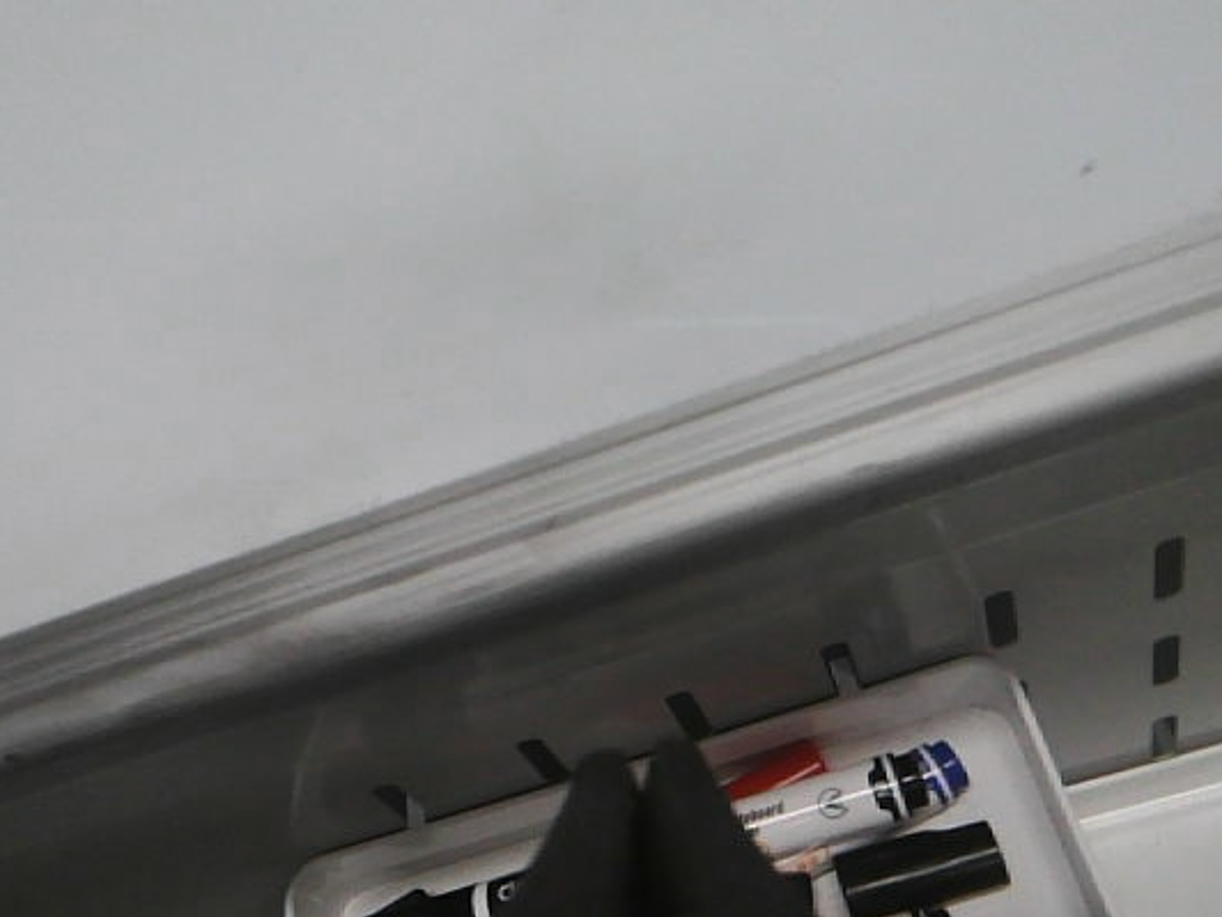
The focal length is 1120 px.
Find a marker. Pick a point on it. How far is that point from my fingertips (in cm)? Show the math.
Where the fingertips would meet: pixel (653, 832), depth ≈ 11.7 cm
Marker: pixel (892, 791), depth ≈ 27.7 cm
Forward = object depth − fingertip depth = 27.7 − 11.7 = 16.0 cm
Right of the fingertips ≈ 6.0 cm
Down from the fingertips ≈ 3.3 cm
Distance = √(forward² + right² + down²) = √(16.0² + 6.0² + 3.3²) = 17.4 cm
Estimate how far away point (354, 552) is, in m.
0.166
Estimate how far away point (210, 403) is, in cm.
16.9
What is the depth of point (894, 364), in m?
0.153
